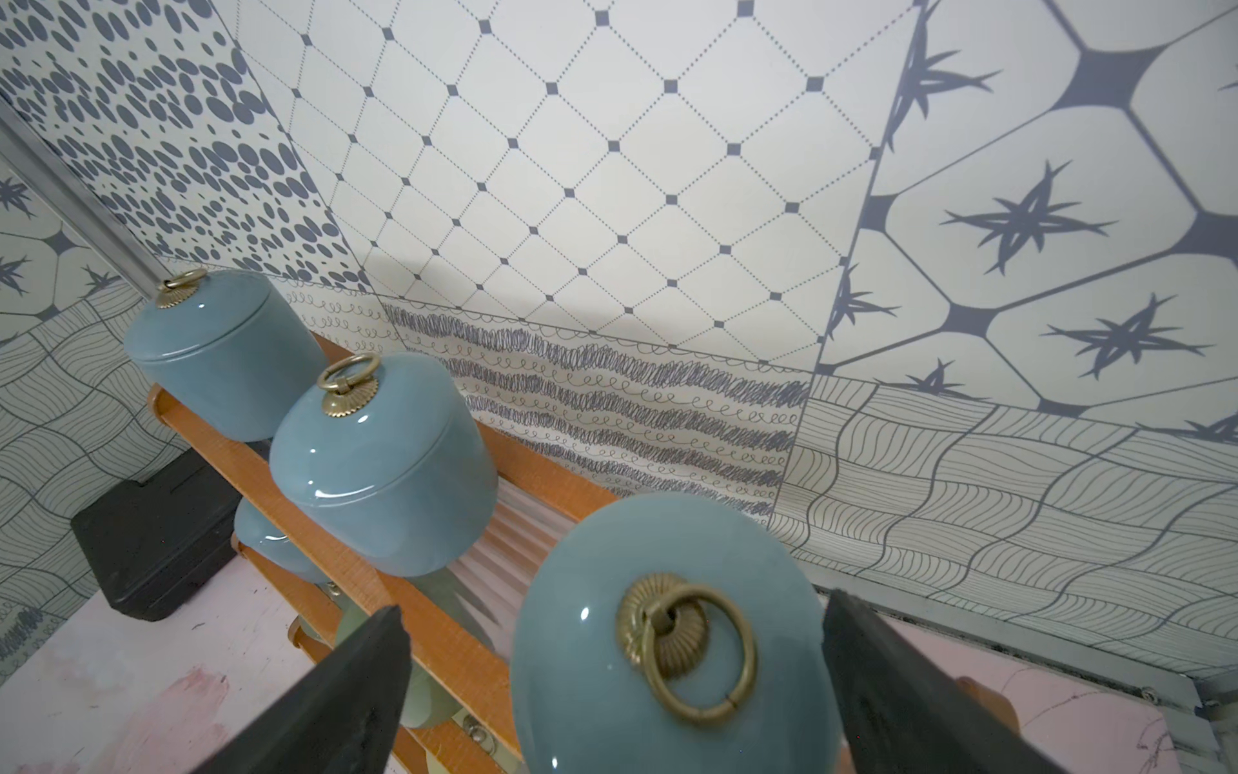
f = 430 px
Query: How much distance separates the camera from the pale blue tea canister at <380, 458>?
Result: 16.4 centimetres
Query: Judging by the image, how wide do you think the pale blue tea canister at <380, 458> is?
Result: 9.6 centimetres
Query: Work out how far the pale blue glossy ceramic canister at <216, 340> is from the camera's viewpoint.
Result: 23.3 centimetres
